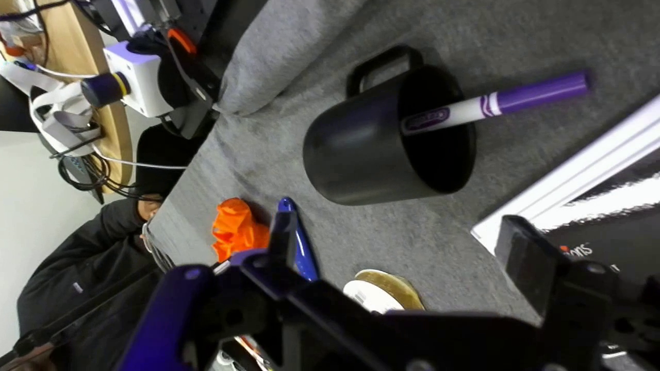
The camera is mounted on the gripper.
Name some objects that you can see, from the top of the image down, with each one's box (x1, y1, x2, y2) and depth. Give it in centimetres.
- black mug: [303, 45, 475, 205]; 24.2 cm
- white VR headset: [0, 63, 102, 157]; 73.7 cm
- purple marker: [402, 72, 588, 136]; 23.4 cm
- orange cloth: [212, 198, 270, 262]; 48.7 cm

